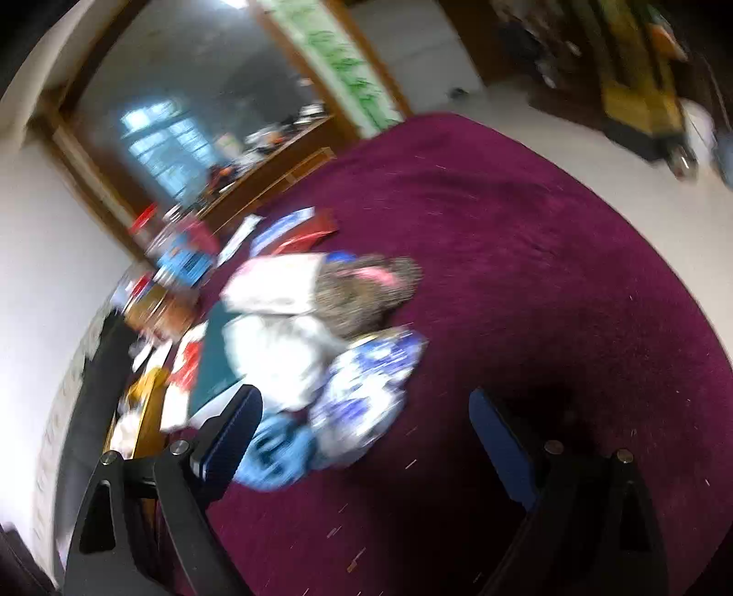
(1) What is the depth separation between the spot at pixel (153,134) and the spot at pixel (463,113), the farther of the two? Use centimetres.
Solution: I'd say 160.0 centimeters.
(2) Check: the spot at pixel (224,308) nearer than 50 centimeters to camera? Write 1 for yes and 0 for no.
Solution: 1
(3) Distance from the spot at pixel (153,134) to the spot at pixel (463,113)? Use centimetres.
Solution: 313.4 centimeters
